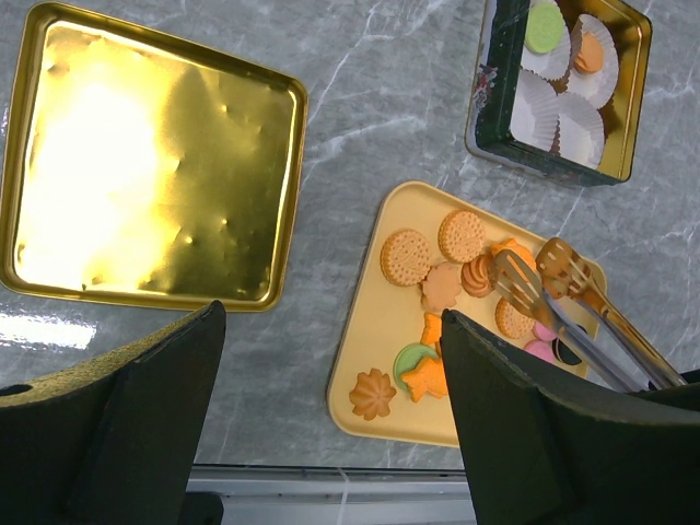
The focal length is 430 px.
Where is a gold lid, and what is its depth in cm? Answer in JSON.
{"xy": [154, 176], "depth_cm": 28.8}
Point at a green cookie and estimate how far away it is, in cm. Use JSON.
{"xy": [544, 24], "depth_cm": 41.0}
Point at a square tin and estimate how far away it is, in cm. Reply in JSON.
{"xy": [498, 121], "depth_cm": 36.2}
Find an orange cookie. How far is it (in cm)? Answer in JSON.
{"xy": [591, 51], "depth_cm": 43.0}
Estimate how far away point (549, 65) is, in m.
0.407
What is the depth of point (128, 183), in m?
0.281
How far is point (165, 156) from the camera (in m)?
0.290
